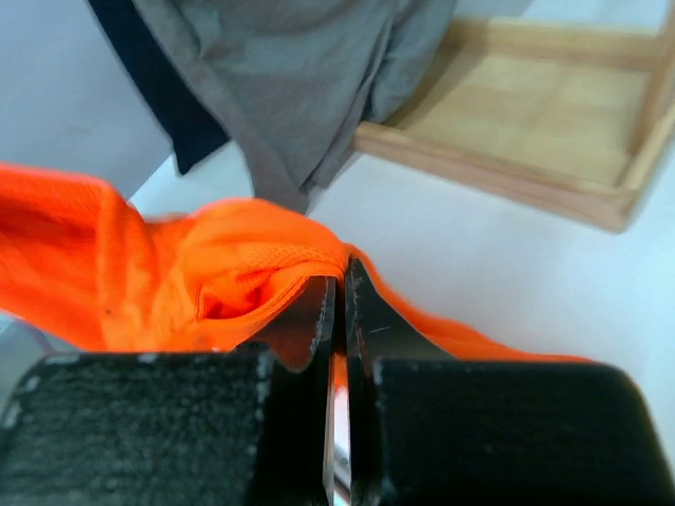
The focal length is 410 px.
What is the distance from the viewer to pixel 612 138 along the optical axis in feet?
1.483

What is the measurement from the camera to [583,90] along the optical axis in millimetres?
499

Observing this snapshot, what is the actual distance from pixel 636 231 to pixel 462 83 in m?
0.300

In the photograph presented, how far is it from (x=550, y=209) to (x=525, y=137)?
0.336 feet

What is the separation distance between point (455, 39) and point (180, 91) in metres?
0.389

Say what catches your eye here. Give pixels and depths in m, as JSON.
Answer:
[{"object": "cloth", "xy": [254, 278], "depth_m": 0.170}]

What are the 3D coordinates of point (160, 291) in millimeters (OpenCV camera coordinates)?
(-80, 12, 192)

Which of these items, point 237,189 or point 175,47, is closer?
point 175,47

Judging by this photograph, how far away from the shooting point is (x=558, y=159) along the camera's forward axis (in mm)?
463

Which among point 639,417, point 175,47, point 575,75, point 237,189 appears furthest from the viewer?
point 237,189

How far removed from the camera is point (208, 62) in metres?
0.416

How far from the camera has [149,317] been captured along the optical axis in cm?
19.2

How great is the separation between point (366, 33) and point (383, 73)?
0.185 feet

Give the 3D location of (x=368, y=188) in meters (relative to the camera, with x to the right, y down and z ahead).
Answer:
(0.045, -0.104, 0.559)

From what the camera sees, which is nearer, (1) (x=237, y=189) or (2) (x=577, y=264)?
(2) (x=577, y=264)

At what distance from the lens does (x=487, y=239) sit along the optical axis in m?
0.468

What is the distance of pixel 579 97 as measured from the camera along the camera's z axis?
496mm

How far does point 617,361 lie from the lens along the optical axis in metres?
0.372
